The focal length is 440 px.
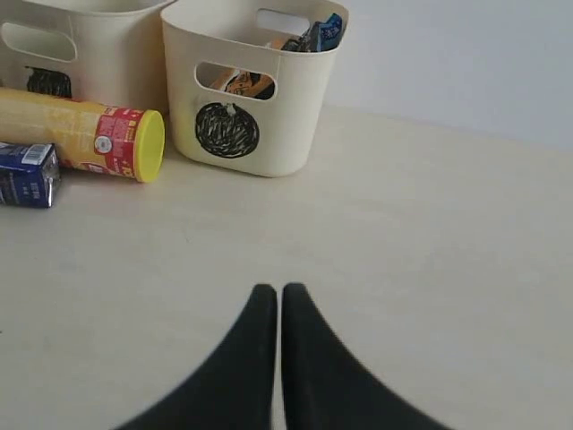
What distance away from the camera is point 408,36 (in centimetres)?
60.2

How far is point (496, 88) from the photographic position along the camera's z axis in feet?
2.038

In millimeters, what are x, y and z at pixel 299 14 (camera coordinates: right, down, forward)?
(20, -247, 604)

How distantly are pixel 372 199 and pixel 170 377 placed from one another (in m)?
0.281

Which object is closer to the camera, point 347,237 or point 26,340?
point 26,340

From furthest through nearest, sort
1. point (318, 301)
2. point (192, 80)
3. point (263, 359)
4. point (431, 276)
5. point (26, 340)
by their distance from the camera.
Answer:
point (192, 80)
point (431, 276)
point (318, 301)
point (26, 340)
point (263, 359)

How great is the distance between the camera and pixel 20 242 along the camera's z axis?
36.0 centimetres

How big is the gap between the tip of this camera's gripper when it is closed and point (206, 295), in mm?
234

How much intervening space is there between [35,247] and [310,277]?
8.81 inches

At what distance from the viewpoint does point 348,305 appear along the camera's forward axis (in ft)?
1.156

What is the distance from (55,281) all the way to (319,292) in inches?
7.96

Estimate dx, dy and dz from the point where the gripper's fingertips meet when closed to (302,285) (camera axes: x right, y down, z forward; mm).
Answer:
(15, 41, 239)

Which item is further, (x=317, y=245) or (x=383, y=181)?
(x=383, y=181)

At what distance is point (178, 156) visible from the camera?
0.497 m

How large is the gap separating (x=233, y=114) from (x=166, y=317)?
210 millimetres

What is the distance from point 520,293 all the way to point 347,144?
0.270 meters

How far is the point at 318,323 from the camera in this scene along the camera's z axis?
0.305ft

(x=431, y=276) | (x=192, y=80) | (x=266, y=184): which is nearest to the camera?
(x=431, y=276)

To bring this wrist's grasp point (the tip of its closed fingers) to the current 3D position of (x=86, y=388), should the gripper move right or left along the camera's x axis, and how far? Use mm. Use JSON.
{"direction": "left", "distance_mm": 121}

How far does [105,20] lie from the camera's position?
1.340 feet

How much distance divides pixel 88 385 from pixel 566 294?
394 millimetres

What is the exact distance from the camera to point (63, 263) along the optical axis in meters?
0.348

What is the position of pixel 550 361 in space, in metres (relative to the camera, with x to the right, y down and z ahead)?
(0.199, 0.124, 0.335)

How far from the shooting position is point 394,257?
0.407 m

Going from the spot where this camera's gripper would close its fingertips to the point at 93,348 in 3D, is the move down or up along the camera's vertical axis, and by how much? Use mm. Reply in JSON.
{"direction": "down", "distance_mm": 69}

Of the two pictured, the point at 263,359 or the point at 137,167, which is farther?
the point at 137,167

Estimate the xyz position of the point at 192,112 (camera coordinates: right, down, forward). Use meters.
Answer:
(-0.093, -0.085, 0.450)
